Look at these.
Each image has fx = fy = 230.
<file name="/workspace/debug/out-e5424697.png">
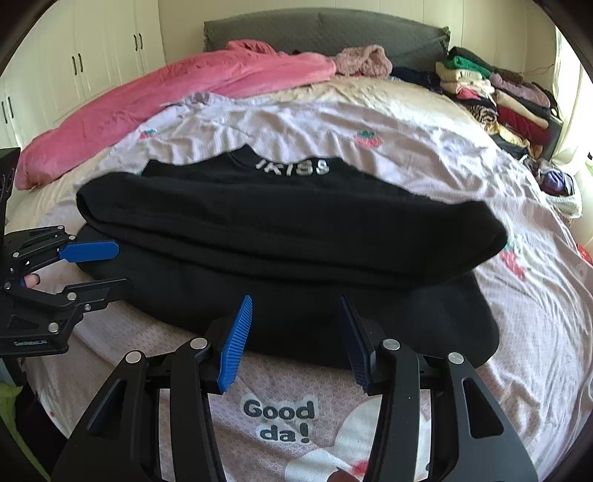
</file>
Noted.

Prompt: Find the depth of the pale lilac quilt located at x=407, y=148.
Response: 32.4 centimetres

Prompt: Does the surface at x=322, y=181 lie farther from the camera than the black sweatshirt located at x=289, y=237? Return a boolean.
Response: true

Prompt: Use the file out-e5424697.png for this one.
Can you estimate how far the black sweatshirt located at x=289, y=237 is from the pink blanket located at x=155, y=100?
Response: 81.9 centimetres

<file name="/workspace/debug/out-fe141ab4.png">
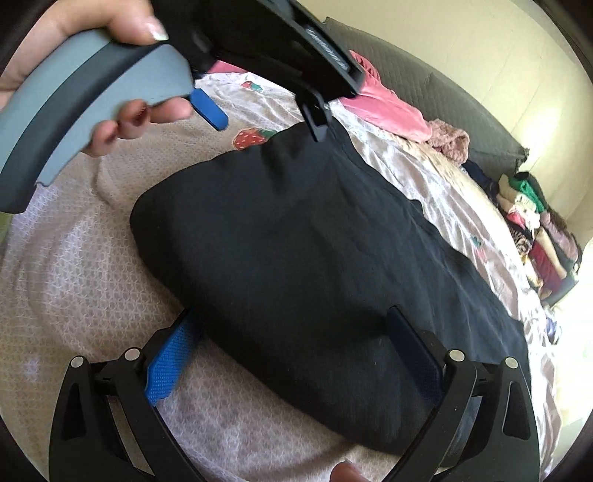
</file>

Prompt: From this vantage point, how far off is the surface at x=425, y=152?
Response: 81.6 centimetres

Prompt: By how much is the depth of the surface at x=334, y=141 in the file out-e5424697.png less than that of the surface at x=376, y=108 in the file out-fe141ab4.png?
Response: 31.9 centimetres

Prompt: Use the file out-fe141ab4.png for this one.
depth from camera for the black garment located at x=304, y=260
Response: 11.2 centimetres

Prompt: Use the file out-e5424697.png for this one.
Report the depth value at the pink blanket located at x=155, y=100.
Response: 57.7 centimetres

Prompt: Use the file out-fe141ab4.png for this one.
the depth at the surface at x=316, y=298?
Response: 10.2 centimetres

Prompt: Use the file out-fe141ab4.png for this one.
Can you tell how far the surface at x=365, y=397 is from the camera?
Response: 8.2 centimetres

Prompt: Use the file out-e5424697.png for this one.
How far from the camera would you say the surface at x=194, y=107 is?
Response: 59.2 centimetres

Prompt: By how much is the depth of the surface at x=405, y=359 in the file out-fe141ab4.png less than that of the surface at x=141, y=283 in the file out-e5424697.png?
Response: 6.8 centimetres

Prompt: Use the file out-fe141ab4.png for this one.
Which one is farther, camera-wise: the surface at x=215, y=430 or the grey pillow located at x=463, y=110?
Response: the grey pillow located at x=463, y=110

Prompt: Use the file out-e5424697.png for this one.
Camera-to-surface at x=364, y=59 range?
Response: 108.0 centimetres

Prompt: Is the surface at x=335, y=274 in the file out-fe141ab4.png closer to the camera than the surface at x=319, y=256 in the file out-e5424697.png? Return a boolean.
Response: true

